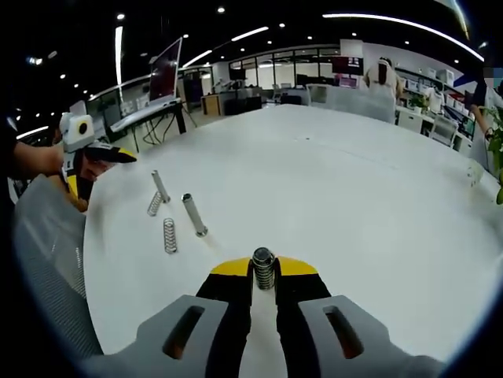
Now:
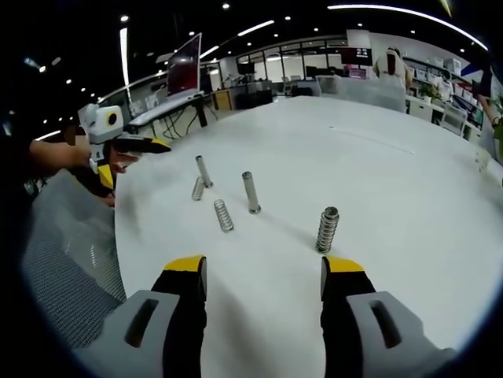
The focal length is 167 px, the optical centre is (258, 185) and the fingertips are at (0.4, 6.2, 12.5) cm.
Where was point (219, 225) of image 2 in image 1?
[163, 246]
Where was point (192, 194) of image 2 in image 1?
[148, 209]
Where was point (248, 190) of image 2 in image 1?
[191, 213]
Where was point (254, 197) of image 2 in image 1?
[198, 219]
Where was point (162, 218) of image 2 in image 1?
[121, 232]
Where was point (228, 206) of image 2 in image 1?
[177, 226]
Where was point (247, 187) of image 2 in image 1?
[189, 209]
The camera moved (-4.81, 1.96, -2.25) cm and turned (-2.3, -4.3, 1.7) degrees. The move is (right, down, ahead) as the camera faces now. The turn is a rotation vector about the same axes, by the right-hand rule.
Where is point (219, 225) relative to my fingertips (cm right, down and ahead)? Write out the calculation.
In image 1: (163, 246)
Lens distortion: too large to triangulate
Depth by eye ≈ 21.1 cm
Right of the camera ≈ -5.1 cm
Down from the camera ≈ 5.3 cm
From the fingertips = (right, down, depth) − fingertips = (-5.1, 5.3, 21.1) − (0.4, 6.2, 12.5) = (-5.5, -0.9, 8.6) cm
Between the fingers? no
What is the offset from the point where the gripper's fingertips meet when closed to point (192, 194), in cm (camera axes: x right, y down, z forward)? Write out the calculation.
In image 1: (148, 209)
Lens distortion: too large to triangulate
Depth by eye ≈ 26.1 cm
Right of the camera ≈ -10.8 cm
Down from the camera ≈ 1.6 cm
From the fingertips = (right, down, depth) − fingertips = (-10.8, 1.6, 26.1) − (0.4, 6.2, 12.5) = (-11.2, -4.6, 13.6) cm
Between the fingers? no
